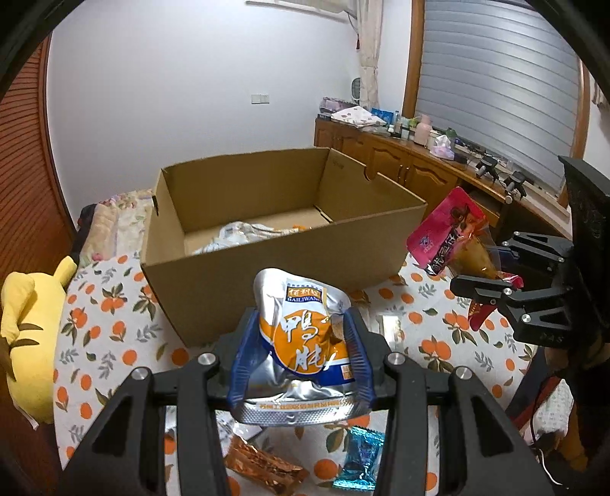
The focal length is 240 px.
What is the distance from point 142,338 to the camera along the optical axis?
0.694 ft

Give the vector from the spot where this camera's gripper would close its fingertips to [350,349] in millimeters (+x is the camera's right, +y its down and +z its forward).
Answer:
(22, 9, -31)

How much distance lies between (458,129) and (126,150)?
102.34 inches

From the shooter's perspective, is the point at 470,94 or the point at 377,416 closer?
the point at 377,416

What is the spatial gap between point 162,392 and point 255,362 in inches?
1.76

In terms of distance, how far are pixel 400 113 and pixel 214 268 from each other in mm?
2102

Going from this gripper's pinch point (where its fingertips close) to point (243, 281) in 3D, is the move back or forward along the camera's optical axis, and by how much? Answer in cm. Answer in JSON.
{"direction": "forward", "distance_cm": 5.8}

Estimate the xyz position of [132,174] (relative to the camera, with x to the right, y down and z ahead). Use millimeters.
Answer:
(-1439, -668, 1503)

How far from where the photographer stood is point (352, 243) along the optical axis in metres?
0.226

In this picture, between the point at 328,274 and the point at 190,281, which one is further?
the point at 328,274

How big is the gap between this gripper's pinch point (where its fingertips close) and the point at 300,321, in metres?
0.021

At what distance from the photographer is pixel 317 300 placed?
12.2 centimetres

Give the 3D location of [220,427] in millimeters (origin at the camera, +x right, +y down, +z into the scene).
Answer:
(-69, 144, 145)

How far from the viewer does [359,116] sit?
65.26 inches

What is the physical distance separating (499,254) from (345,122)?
184.0 cm

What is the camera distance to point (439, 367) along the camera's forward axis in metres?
0.214

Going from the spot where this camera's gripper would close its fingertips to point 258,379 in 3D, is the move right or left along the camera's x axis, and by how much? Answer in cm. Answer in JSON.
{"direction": "left", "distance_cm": 1.9}

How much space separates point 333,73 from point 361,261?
7.790 feet

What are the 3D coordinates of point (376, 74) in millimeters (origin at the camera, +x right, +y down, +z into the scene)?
(667, -1626, 1595)

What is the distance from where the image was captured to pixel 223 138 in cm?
178.0

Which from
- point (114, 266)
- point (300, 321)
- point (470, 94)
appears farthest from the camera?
point (470, 94)

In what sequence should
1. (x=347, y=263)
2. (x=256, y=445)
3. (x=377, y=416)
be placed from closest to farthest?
(x=256, y=445) < (x=377, y=416) < (x=347, y=263)

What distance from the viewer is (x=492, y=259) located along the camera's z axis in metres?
0.150

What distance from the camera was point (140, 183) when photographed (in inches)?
62.78

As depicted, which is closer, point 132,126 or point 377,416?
point 377,416

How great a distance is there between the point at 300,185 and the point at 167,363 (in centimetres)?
36.1

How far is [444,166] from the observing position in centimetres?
111.4
